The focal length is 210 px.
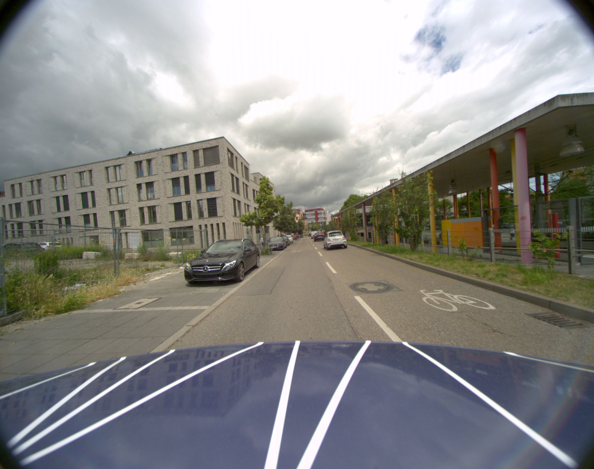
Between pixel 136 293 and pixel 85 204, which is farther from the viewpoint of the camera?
pixel 85 204

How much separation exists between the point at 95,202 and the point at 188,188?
16619mm

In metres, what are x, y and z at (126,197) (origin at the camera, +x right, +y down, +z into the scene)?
(-25.00, -5.72, 30.37)

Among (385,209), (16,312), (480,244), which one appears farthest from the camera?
(385,209)

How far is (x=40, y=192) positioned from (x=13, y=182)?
6.49 metres

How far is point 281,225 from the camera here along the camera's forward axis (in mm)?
33851

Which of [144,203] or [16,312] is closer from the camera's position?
[16,312]

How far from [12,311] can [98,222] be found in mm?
37033

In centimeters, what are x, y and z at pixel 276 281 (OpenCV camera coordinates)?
(-77, 159, 749)

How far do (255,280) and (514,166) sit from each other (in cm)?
1148

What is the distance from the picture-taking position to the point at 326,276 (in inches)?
316

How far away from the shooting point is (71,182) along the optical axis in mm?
32604

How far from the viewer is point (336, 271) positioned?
879 cm

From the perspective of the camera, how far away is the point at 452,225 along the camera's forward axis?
12287mm

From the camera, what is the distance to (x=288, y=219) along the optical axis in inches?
1311

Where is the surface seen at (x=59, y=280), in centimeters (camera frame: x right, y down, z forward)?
(-791, 144, 692)

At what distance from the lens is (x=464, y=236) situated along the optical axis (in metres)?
11.3

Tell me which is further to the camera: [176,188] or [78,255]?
[176,188]

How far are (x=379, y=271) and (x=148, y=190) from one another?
33883 millimetres

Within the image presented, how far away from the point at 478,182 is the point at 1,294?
27.2m

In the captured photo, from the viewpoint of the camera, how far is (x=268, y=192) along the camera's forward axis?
1588cm

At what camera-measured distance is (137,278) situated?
7.58 meters

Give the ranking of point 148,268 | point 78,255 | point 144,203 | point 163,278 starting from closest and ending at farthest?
1. point 163,278
2. point 148,268
3. point 78,255
4. point 144,203
